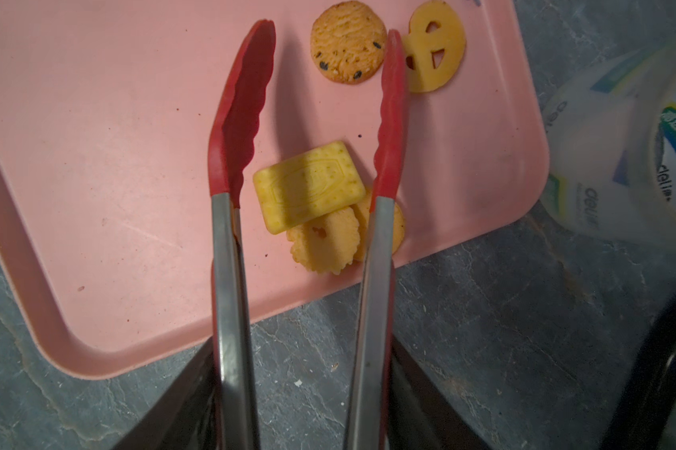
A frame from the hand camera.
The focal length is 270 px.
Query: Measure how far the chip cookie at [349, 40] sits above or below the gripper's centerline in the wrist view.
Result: Just 9.7 centimetres up.
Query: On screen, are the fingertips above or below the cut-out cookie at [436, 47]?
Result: In the picture, the fingertips are below the cut-out cookie at [436, 47].
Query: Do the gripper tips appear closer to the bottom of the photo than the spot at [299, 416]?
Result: No.
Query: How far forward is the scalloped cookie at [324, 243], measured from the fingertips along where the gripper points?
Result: 6.0 centimetres forward.
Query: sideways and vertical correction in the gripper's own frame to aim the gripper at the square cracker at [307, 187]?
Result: It's 0.1 centimetres right and 3.1 centimetres up.
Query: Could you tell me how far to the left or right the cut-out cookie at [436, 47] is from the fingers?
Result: About 7.3 centimetres right, I think.
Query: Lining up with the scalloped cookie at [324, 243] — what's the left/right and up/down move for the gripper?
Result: Shift 1.1 centimetres right and 0.4 centimetres up.
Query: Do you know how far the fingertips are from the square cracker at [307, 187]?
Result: roughly 7.5 centimetres
